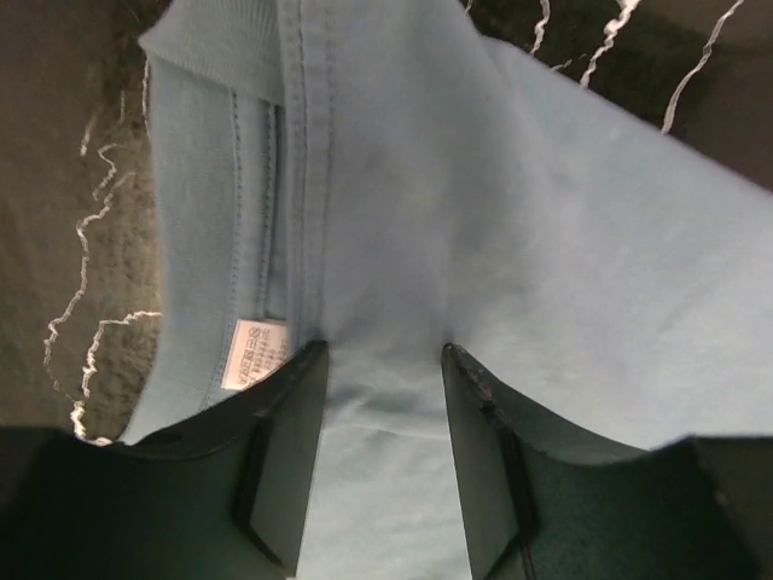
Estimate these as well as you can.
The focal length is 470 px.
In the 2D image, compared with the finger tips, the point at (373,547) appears lower.
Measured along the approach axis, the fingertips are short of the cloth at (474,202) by 2.1 cm.
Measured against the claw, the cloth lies right.
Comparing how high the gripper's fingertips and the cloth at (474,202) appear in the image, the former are lower.
